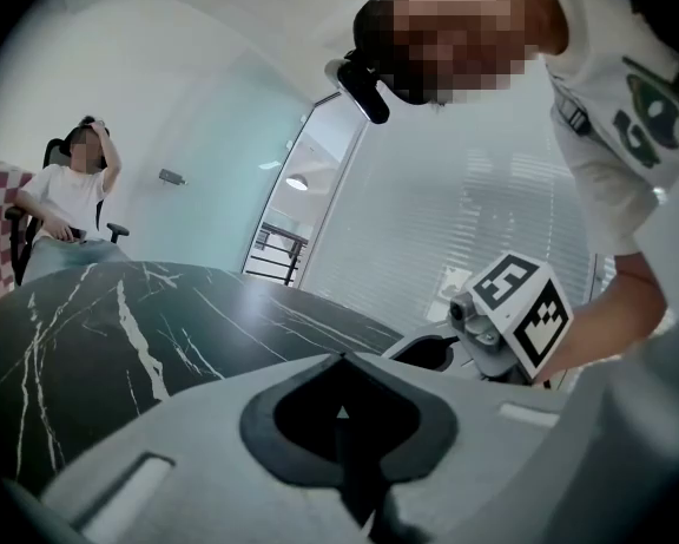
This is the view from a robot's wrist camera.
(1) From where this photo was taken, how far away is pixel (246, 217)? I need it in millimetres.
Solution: The depth is 1523 millimetres.
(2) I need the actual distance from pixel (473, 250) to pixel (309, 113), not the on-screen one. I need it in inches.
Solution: Estimated: 81.6 inches.
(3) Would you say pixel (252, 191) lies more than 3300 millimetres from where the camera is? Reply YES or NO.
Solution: NO
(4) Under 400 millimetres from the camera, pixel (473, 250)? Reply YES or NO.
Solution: NO
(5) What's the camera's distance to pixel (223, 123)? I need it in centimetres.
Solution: Around 105.5 centimetres.
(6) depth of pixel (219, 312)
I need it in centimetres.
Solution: I'd estimate 27.3 centimetres.
